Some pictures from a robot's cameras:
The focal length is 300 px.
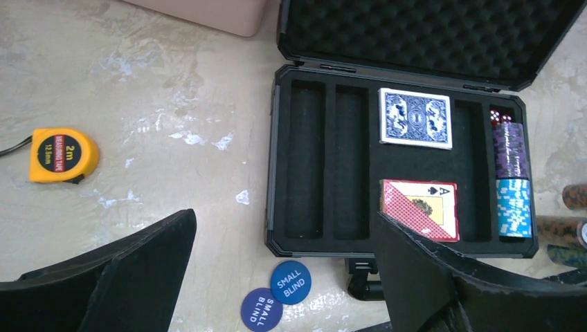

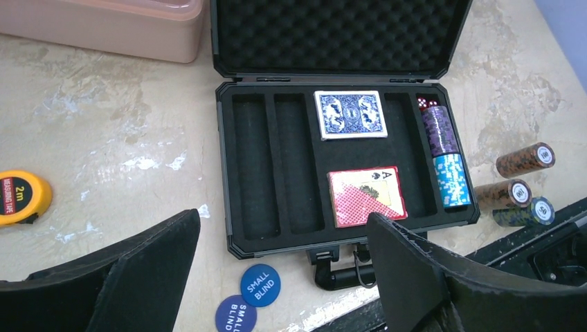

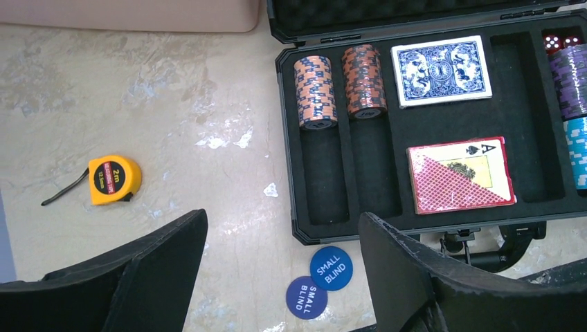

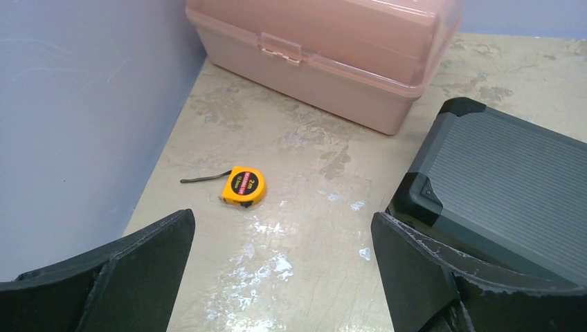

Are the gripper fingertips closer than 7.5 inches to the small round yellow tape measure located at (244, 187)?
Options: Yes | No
No
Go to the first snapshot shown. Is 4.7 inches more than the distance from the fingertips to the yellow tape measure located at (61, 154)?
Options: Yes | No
No
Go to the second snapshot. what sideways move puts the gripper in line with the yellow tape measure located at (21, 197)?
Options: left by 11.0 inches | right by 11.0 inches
left by 11.0 inches
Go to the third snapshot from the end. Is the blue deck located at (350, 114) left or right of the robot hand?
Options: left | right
right
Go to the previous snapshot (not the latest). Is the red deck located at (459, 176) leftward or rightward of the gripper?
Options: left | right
right
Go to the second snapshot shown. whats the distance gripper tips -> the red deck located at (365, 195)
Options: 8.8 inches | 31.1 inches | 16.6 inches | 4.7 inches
8.8 inches
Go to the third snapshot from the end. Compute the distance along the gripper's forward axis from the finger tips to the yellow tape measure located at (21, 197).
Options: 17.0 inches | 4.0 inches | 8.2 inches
4.0 inches
